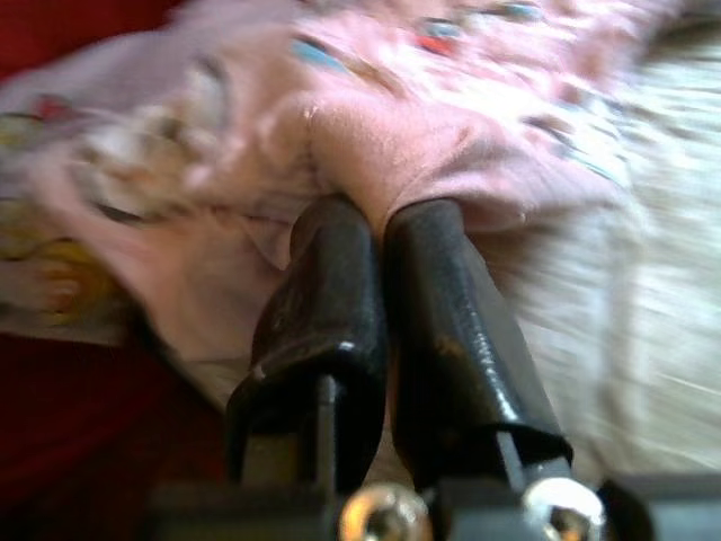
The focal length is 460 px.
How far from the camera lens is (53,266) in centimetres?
35.1

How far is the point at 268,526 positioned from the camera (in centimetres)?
4.7

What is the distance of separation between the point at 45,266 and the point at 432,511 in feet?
1.287

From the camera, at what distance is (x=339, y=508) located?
5.2 centimetres

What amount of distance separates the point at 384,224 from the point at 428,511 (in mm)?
41

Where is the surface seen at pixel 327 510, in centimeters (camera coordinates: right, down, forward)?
(-0.3, 2.7, 5.0)

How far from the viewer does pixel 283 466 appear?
0.224ft

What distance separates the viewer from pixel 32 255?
37.8cm

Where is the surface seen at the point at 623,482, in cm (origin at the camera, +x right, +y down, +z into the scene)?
(3.2, 2.6, 5.3)

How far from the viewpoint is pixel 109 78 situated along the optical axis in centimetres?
45.0

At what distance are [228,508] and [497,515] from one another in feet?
0.105

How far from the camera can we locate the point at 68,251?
35.2 centimetres

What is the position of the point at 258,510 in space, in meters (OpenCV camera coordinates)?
(-0.010, 0.026, 0.047)

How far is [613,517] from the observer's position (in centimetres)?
5.3

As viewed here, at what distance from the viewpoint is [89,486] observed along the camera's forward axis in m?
0.834

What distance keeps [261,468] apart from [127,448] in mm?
944
